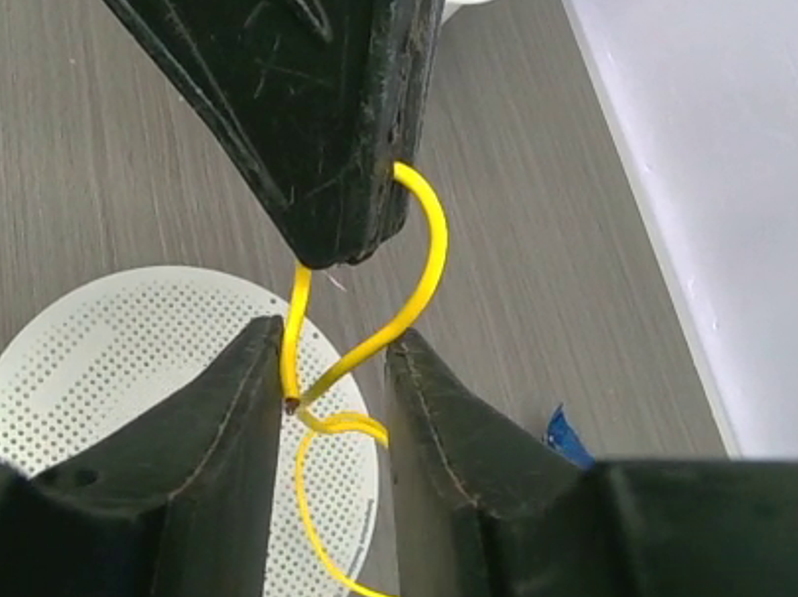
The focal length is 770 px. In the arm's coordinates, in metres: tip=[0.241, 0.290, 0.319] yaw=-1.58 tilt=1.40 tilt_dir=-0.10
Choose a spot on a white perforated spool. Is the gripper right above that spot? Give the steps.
White perforated spool: at (113, 347)
Where the gripper would land: (65, 538)
Gap right in the image ≈ -0.003 m
Gap up in the image ≈ 0.079 m
Image right, in the arm's axes = (cos(yaw), sin(yaw)) = (cos(-1.58), sin(-1.58)) = (-0.009, -1.000)
Image up, in the arm's axes = (-sin(yaw), cos(yaw)) = (1.000, -0.009)
Move = gap right · image right + gap up · image up = -0.003 · (-0.009, -1.000) + 0.079 · (1.000, -0.009) = (0.079, 0.002) m
New position = tip + move = (0.241, 0.290) + (0.079, 0.002) = (0.320, 0.292) m
Distance to move = √(0.079² + 0.002²) = 0.079 m
Lined up (within 0.02 m)? 0.079 ≥ 0.02, so no
